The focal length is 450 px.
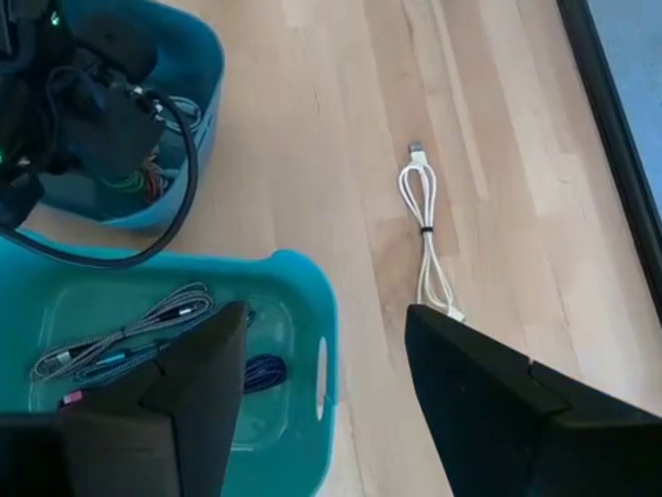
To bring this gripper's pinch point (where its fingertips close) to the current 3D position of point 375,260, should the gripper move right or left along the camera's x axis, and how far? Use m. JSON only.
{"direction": "right", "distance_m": 0.043}

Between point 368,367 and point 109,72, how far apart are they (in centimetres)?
32.9

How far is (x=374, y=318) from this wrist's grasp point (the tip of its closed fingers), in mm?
341

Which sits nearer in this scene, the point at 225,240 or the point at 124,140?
the point at 124,140

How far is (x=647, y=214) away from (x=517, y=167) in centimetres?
13.9

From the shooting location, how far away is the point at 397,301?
45.2 cm

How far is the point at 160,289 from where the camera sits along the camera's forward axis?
16.43 inches

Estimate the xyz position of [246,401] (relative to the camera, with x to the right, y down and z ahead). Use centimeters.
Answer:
(-7.9, 14.1, 41.0)

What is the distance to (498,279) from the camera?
1.555 feet

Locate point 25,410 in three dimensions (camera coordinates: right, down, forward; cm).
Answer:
(-26.8, 14.3, 36.8)

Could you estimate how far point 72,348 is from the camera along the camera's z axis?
0.390 meters

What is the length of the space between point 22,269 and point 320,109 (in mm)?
331

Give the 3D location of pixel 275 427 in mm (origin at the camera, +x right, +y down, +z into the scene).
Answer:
(-52, 164, 410)

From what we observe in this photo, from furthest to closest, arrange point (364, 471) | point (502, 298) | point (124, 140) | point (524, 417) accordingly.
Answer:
point (502, 298) → point (364, 471) → point (124, 140) → point (524, 417)

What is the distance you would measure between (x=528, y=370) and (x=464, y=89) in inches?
19.64

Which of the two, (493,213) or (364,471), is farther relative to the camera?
(493,213)

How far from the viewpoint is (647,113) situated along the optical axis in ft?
5.358

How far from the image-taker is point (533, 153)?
1.682 ft

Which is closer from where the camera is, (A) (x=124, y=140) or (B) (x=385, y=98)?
(A) (x=124, y=140)

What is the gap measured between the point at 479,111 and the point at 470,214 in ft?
0.401

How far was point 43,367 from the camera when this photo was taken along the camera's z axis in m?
0.384

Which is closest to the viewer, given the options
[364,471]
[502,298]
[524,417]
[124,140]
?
[524,417]

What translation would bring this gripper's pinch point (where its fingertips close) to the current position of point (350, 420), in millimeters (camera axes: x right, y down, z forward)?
(17, 141, 308)

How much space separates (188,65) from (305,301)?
24.9 cm

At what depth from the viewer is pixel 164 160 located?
45.2 centimetres

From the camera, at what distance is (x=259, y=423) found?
40.9 centimetres

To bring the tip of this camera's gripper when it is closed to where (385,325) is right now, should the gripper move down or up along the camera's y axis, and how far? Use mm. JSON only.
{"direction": "down", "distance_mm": 56}
